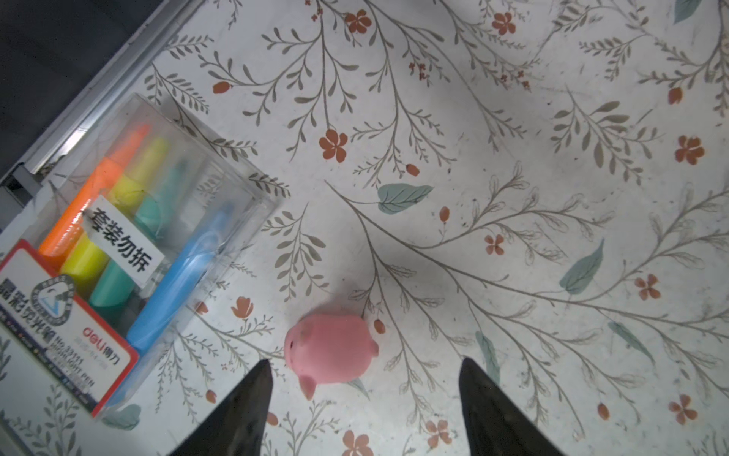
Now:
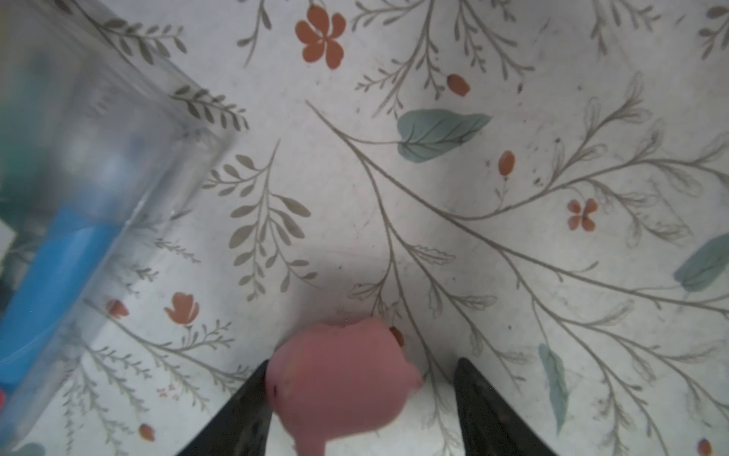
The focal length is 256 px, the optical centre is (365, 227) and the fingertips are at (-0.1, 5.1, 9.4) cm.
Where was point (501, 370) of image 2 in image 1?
[451, 350]
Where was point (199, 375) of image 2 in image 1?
[250, 354]
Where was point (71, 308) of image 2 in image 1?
[181, 303]
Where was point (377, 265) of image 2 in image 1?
[366, 277]
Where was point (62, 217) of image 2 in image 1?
[185, 249]
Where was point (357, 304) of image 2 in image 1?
[354, 304]
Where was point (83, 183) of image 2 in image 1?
[200, 228]
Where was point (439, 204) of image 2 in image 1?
[404, 239]
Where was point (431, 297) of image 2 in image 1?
[402, 299]
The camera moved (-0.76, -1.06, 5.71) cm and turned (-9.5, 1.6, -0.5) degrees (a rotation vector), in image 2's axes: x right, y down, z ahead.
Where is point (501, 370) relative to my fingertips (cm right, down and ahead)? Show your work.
Match in image 1: (451, 350)
Lens distortion: small
With the camera's turn undone = (451, 350) rotated by (9.5, -1.6, 0.5) degrees = (437, 301)
Disparity in y = 301 - 370 = -69 px
Pixels from centre = 301 - 227 = 74 px
Depth = (focal length * move down - pixels from centre * move ahead) / disparity = (256 * (-1.06) - 74 * 5.71) / (-69) = (-271.36 - 422.54) / (-69) = -693.9 / (-69) = 10.1 cm
Right of the camera ≈ 5.4 cm
Down from the camera ≈ 5.3 cm
Offset = (right, down, depth) - fingertips = (5.4, 5.3, 10.1) - (-0.1, 5.1, 9.4) = (5.5, 0.2, 0.7) cm
Between the fingers? no
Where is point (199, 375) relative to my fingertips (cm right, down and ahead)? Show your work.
Match in image 1: (250, 354)
Lens distortion: small
With the camera's turn undone = (250, 354) rotated by (9.5, -1.6, 0.5) degrees = (248, 305)
Disparity in y = 305 - 375 = -70 px
Pixels from centre = 305 - 227 = 78 px
Depth = (focal length * move down - pixels from centre * move ahead) / disparity = (256 * (-1.06) - 78 * 5.71) / (-70) = (-271.36 - 445.38) / (-70) = -716.74 / (-70) = 10.2 cm
Right of the camera ≈ -6.6 cm
Down from the camera ≈ 5.5 cm
Offset = (right, down, depth) - fingertips = (-6.6, 5.5, 10.2) - (-0.1, 5.1, 9.4) = (-6.5, 0.4, 0.8) cm
Between the fingers? no
